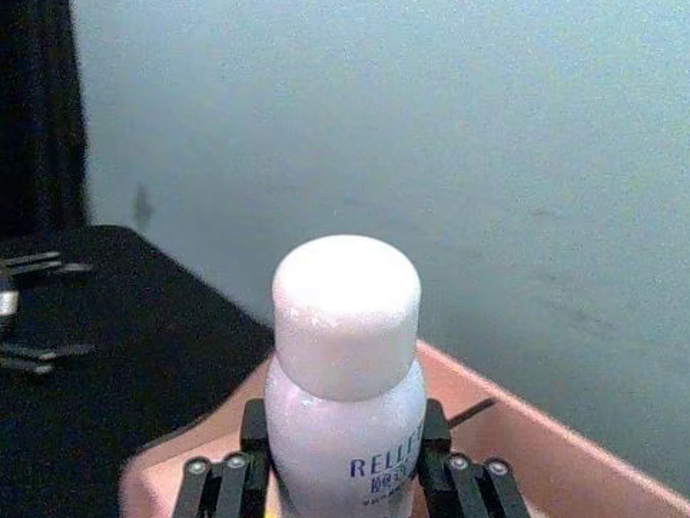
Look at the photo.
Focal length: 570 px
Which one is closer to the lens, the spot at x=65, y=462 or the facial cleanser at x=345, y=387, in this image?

facial cleanser at x=345, y=387

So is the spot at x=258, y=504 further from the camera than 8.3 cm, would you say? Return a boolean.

True

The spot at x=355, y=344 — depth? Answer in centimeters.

11.1

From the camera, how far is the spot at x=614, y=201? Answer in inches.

13.5

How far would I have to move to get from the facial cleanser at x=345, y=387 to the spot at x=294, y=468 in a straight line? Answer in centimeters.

3.0

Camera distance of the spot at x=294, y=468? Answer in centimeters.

13.3

